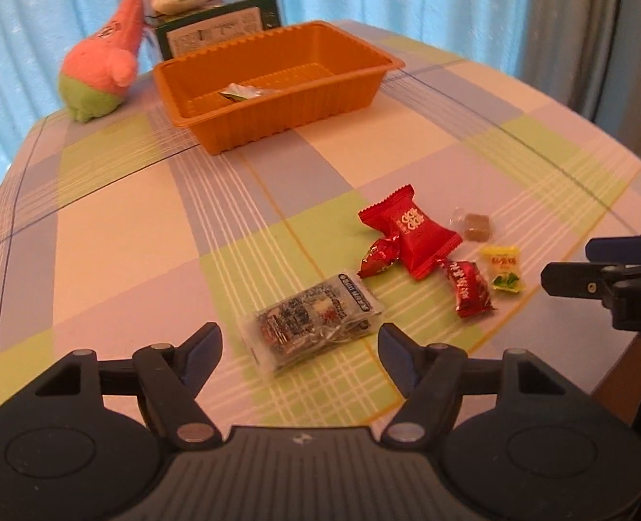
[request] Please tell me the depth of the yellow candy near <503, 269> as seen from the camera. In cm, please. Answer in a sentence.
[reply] The yellow candy near <503, 269> appears at a camera distance of 23.7 cm.
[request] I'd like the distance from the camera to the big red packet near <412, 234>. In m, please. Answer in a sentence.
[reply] In this image, the depth of the big red packet near <412, 234> is roughly 0.253 m.
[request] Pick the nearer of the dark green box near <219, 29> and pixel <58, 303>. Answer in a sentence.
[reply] Depth-wise, of the dark green box near <219, 29> and pixel <58, 303>, the nearer is pixel <58, 303>.
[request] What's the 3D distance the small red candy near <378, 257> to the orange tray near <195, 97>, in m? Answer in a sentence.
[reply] The straight-line distance between the small red candy near <378, 257> and the orange tray near <195, 97> is 0.391 m.
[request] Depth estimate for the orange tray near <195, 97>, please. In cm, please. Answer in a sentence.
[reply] Seen from the camera, the orange tray near <195, 97> lies at a depth of 46.5 cm.
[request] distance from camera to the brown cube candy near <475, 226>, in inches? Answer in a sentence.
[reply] The brown cube candy near <475, 226> sits 10.6 in from the camera.
